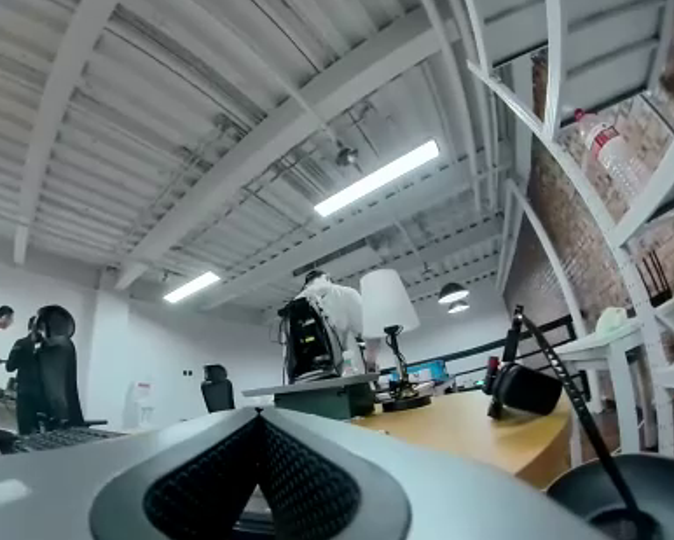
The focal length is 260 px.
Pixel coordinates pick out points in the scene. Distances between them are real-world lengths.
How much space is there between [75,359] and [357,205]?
3278mm

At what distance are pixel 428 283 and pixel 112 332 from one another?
5492 millimetres

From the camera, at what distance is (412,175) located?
313.9 cm

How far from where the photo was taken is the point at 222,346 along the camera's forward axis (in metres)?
4.645

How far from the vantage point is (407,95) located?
2179mm

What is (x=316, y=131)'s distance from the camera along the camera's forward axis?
2318 millimetres

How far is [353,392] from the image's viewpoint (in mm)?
613

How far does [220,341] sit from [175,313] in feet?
3.549

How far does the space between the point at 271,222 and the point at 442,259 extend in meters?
2.846

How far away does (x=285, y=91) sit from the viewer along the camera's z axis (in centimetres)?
189.9

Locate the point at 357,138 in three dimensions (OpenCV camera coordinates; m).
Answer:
(0.233, -1.272, 2.507)

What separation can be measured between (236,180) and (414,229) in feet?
9.047

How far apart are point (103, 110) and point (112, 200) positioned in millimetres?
1133

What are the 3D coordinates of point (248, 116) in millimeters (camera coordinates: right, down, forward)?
(-683, -1319, 1984)

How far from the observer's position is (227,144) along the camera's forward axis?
215.5 centimetres

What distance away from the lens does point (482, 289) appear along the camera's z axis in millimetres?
4698

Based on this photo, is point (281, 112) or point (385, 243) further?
point (385, 243)

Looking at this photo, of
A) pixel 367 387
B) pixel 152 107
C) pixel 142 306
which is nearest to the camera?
pixel 367 387

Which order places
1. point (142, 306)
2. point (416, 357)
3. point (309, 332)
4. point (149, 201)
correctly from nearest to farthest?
point (309, 332)
point (149, 201)
point (142, 306)
point (416, 357)

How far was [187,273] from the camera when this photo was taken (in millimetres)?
3761

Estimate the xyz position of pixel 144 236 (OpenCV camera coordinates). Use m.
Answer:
(-2.516, -0.486, 2.874)

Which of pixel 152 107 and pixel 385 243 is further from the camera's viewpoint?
pixel 385 243
